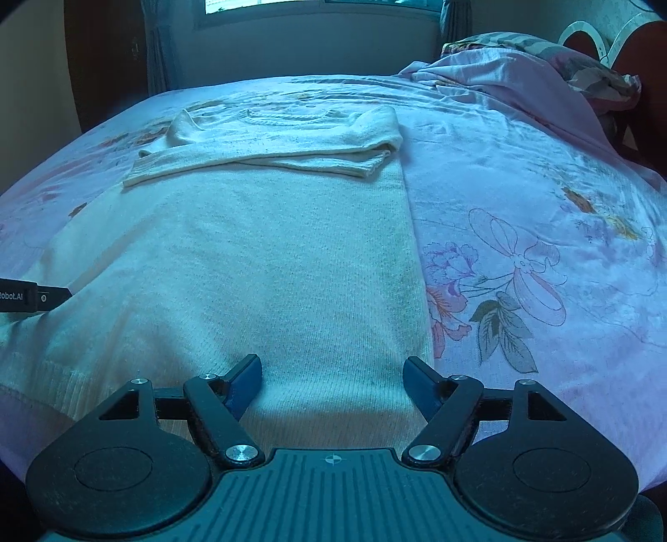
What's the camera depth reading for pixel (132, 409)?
Looking through the camera, pixel (132, 409) is about 7.3 centimeters away.

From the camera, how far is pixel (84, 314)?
The distance between the lens and pixel (84, 314) is 16.9 centimeters.

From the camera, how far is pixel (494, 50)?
Pixel (494, 50) sits 64.8 centimeters from the camera.

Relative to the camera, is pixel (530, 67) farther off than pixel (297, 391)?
Yes

